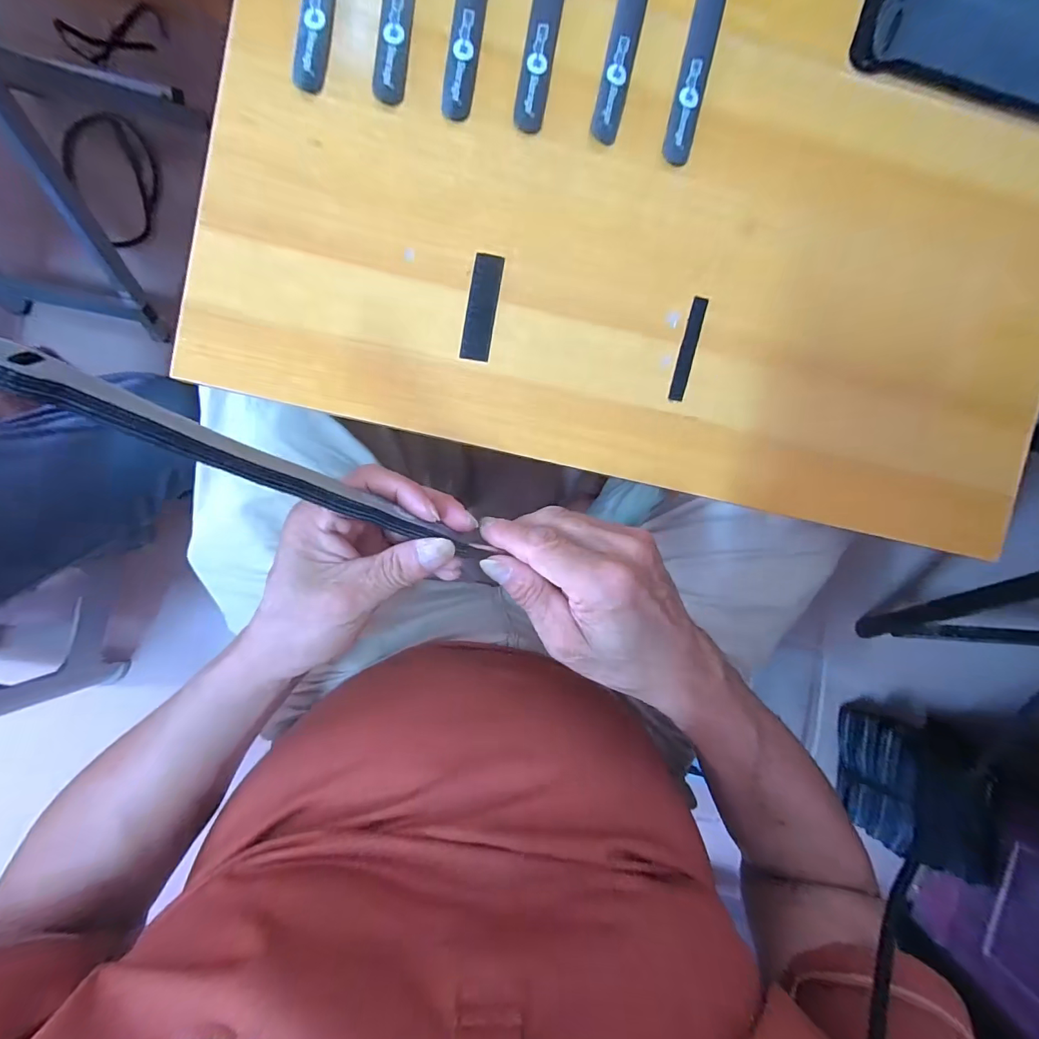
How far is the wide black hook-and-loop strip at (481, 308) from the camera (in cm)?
30.4
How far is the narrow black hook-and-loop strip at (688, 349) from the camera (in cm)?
31.4
